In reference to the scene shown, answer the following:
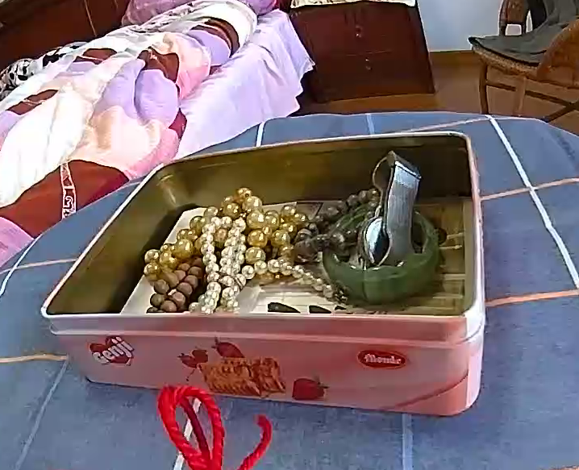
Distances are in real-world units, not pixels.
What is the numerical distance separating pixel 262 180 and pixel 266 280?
0.272ft

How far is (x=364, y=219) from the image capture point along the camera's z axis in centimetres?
25.6

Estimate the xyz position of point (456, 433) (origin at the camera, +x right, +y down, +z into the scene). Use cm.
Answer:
(6.3, 6.8, 16.3)

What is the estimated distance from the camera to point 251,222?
0.866ft

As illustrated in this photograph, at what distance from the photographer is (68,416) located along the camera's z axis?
0.703 feet

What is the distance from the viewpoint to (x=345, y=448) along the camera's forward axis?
0.169 m

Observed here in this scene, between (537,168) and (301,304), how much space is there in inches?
6.96

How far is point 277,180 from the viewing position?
308 millimetres

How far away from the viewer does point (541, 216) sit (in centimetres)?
25.2

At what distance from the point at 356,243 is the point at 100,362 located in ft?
0.436

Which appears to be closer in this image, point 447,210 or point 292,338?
point 292,338

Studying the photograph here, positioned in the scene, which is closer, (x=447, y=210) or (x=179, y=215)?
(x=447, y=210)

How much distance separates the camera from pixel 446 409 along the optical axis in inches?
6.62

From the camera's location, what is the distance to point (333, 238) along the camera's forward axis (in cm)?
23.8

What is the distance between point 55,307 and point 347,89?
2.017 meters

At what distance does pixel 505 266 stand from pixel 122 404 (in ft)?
0.649

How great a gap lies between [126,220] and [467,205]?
0.195 m

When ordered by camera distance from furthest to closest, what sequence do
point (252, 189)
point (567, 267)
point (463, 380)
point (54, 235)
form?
1. point (54, 235)
2. point (252, 189)
3. point (567, 267)
4. point (463, 380)

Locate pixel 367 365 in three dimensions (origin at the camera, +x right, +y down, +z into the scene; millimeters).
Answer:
(28, 44, 166)

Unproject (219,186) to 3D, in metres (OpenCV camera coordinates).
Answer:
(-0.044, -0.032, 0.322)

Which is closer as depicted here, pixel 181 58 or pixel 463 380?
pixel 463 380

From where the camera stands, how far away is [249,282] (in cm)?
25.4

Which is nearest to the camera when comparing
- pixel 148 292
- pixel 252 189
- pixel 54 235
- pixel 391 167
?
pixel 391 167
